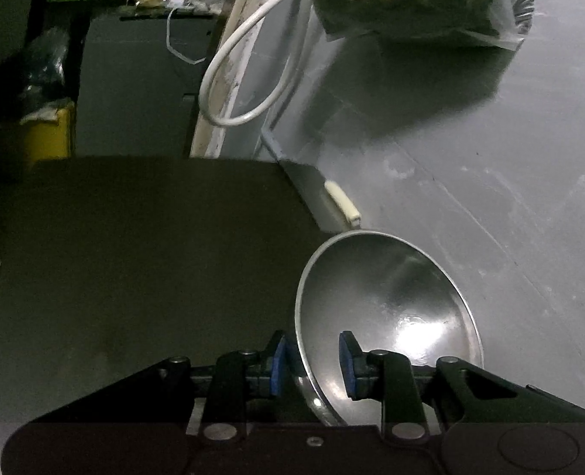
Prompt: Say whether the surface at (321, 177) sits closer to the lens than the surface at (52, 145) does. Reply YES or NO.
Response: YES

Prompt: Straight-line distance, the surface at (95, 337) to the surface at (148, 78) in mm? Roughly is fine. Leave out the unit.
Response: 912

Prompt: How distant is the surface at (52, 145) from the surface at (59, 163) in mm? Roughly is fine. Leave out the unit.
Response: 1223

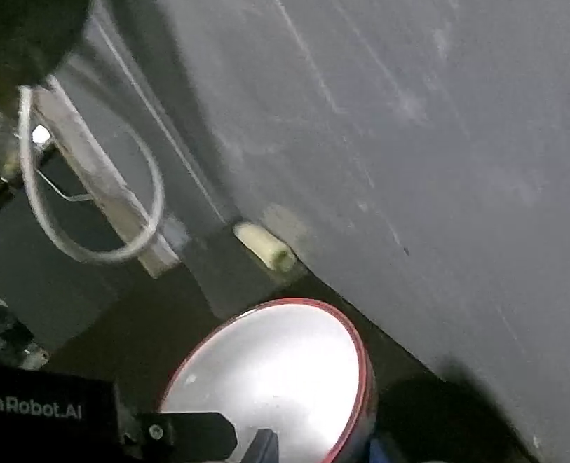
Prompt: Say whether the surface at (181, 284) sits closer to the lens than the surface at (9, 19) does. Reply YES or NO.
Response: NO

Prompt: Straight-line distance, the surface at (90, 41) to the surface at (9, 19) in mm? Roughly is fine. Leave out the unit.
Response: 351

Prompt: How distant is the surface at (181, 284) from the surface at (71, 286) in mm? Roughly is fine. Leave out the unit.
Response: 758

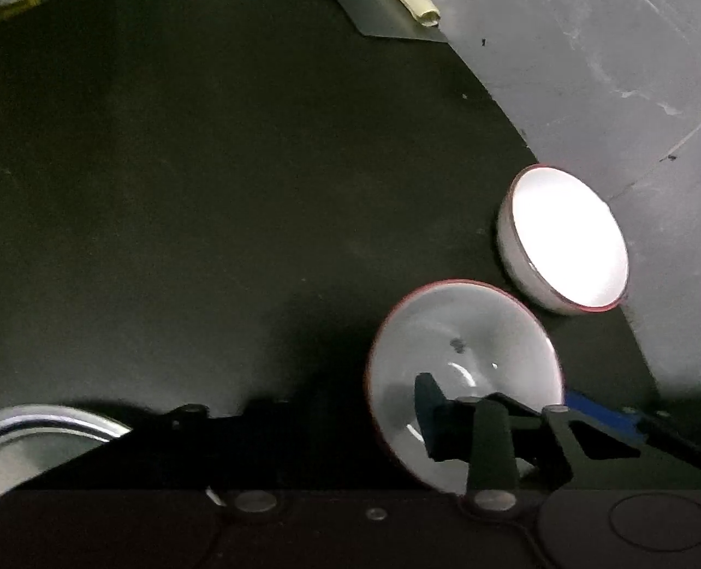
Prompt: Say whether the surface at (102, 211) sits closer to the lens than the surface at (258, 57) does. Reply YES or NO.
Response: YES

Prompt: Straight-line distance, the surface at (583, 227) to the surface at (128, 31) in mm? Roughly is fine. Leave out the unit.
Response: 336

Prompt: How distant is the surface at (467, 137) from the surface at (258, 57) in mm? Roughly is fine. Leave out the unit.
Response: 149

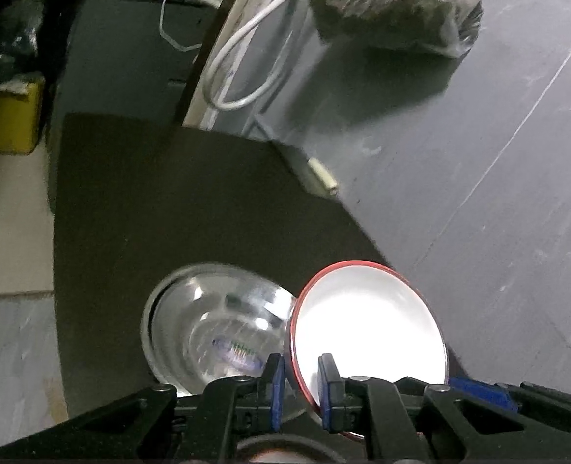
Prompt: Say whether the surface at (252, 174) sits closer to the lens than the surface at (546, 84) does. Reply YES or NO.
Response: NO

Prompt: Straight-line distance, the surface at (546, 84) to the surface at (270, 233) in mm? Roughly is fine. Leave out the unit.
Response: 438

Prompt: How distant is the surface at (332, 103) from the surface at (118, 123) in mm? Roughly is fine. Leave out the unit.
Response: 407

